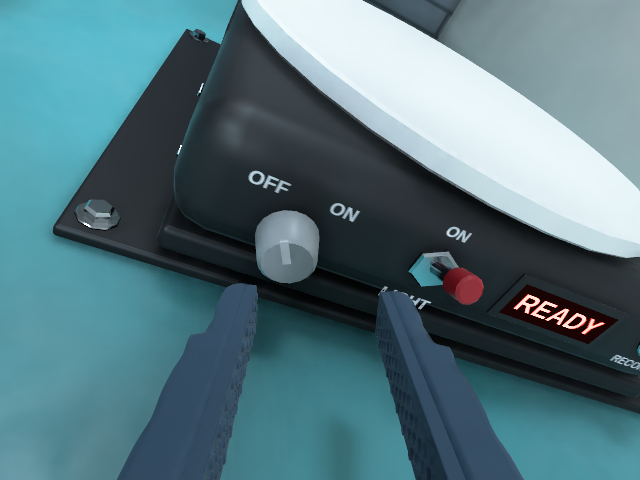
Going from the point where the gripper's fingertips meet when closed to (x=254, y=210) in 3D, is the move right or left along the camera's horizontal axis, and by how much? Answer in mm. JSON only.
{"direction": "left", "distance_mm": 25}

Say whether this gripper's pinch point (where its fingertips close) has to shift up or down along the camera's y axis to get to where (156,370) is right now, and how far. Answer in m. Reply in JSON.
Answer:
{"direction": "down", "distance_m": 0.021}

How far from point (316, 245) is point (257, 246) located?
0.022 m

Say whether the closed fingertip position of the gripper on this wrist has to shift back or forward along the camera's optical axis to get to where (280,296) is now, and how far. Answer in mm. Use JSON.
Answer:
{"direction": "forward", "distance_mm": 46}

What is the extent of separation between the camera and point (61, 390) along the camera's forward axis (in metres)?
0.143

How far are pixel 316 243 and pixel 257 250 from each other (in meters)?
0.023

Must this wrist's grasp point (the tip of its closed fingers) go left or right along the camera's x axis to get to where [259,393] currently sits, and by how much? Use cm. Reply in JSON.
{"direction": "left", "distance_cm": 2.2}

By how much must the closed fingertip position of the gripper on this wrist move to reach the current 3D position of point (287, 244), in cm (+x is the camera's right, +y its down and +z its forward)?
(-1.1, -2.3, 0.2)

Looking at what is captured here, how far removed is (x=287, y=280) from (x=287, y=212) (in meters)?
0.026

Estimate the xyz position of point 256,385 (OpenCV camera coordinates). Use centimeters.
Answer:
(-2.4, 5.5, 17.8)

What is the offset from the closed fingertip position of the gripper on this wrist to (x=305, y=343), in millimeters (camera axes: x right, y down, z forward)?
(-5, 21, 39)

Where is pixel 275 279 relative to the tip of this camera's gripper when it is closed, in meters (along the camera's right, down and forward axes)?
(-0.016, -0.009, 0.013)

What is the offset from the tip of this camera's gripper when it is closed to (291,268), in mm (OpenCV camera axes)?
(-10, -14, 10)

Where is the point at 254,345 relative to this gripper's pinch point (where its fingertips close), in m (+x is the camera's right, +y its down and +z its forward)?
(-0.026, 0.019, 0.025)

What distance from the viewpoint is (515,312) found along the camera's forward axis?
0.732 feet

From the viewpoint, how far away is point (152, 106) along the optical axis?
28.6 centimetres

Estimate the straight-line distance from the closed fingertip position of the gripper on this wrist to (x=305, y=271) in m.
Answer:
0.018

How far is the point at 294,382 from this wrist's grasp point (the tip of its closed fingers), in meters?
0.039

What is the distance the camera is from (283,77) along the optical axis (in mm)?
206

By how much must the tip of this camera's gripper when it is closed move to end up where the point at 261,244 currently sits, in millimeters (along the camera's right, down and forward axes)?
(-21, -23, 7)
